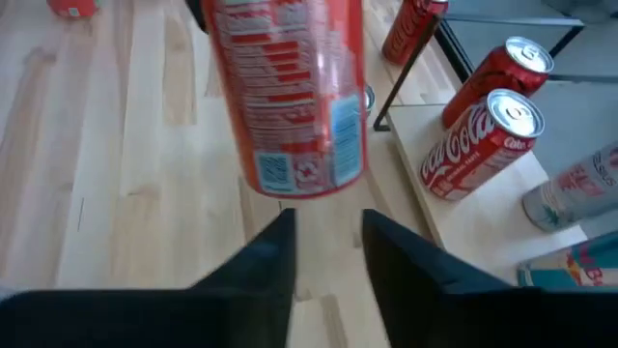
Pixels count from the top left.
### If the gripper shifted slightly left, as seen from its camera, would its distance to the Coca-Cola can at (494, 133) become larger or smaller?
larger

### Turning the picture a quarter turn counterclockwise, is the Coke can at (288, 42) then below or above the Coca-Cola can at (494, 133)?
below

### If the Coca-Cola can at (494, 133) is ranked as less distant from the camera than the Coke can at (288, 42), is that ranking wrong or correct?
wrong

